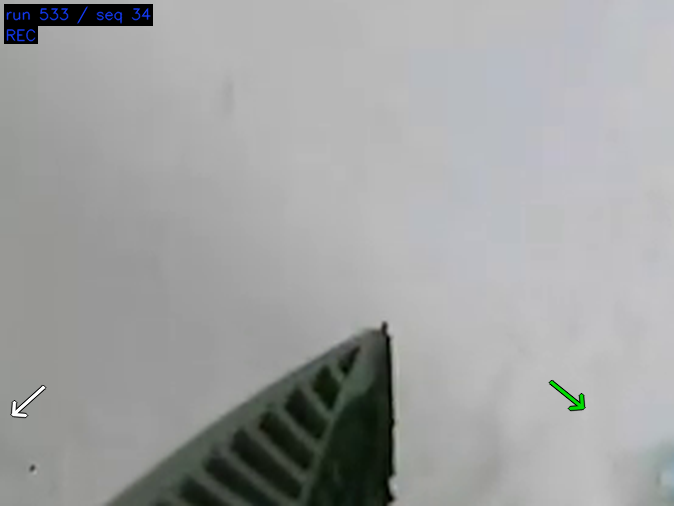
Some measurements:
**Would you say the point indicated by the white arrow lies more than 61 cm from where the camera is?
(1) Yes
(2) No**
(2) No

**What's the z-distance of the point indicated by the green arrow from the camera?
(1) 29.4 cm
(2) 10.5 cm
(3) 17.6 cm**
(1) 29.4 cm

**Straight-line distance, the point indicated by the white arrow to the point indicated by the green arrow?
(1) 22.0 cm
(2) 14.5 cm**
(2) 14.5 cm

